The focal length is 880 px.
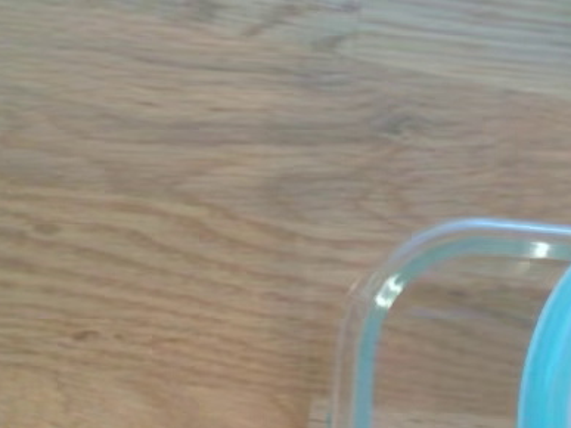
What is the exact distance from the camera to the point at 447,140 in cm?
27.0

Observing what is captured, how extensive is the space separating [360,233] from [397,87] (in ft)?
0.15

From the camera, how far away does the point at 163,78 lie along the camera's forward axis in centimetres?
24.9

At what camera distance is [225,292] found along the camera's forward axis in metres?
0.25

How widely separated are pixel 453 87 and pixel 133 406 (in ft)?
0.44

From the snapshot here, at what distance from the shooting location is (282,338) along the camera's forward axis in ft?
0.84

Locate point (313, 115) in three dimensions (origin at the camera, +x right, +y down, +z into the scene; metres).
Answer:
(0.008, -0.029, 0.259)

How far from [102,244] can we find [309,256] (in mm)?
59

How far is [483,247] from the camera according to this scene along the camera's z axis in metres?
0.27

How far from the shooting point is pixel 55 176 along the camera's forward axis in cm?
24.1

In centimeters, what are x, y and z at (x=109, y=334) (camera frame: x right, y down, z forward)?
(-4.8, 3.3, 24.5)

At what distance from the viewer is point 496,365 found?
27.3cm

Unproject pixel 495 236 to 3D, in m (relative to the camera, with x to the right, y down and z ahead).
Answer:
(0.065, 0.007, 0.273)

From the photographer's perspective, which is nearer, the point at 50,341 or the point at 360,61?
the point at 50,341

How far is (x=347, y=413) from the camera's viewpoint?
0.857 ft

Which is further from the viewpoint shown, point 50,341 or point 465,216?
point 465,216

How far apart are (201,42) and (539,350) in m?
0.14

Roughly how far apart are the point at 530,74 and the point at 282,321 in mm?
110

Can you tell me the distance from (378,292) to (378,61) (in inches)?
2.74

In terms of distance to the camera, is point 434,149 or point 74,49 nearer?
point 74,49

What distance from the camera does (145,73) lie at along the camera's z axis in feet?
0.81
